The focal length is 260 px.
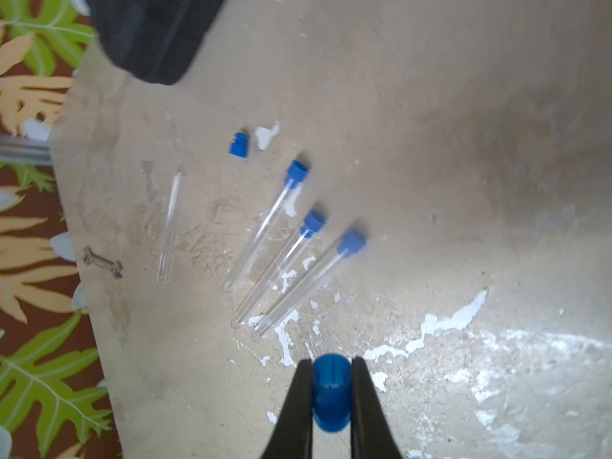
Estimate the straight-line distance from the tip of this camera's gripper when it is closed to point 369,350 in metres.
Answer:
0.128

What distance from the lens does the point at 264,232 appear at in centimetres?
26.3

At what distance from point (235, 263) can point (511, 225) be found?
25.2 centimetres

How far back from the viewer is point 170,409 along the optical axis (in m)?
0.407

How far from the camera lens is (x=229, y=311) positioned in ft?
1.006

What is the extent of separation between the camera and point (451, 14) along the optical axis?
6.09 inches

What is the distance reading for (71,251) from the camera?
628 millimetres

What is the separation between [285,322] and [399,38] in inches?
9.50

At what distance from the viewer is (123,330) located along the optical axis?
475mm

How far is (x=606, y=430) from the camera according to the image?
0.423ft

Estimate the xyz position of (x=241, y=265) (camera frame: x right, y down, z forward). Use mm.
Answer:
(-68, 36, 287)

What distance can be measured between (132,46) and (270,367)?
32.5 centimetres

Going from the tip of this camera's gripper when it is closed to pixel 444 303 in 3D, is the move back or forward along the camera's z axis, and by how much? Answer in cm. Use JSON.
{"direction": "forward", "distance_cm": 7.7}

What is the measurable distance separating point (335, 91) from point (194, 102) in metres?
0.187

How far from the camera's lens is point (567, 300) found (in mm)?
134

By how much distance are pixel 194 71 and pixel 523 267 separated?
35.7 cm

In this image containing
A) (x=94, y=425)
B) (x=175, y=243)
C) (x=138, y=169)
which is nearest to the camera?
(x=175, y=243)

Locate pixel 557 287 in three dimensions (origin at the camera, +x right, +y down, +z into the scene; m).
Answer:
(0.145, 0.031, 0.136)

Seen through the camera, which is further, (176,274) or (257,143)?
(176,274)

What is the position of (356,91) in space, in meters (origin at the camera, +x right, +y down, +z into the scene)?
(0.040, -0.099, 0.195)

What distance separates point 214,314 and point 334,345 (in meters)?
0.165

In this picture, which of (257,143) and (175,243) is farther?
(175,243)

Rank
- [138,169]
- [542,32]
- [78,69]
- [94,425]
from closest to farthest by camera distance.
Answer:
[542,32] < [138,169] < [78,69] < [94,425]

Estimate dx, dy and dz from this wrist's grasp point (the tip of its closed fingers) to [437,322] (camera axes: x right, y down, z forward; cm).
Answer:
(8.5, 1.1, 8.0)

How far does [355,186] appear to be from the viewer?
0.202 m

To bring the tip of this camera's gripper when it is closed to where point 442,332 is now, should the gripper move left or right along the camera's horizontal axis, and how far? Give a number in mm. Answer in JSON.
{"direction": "right", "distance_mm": 88}

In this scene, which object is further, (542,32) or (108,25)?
(108,25)
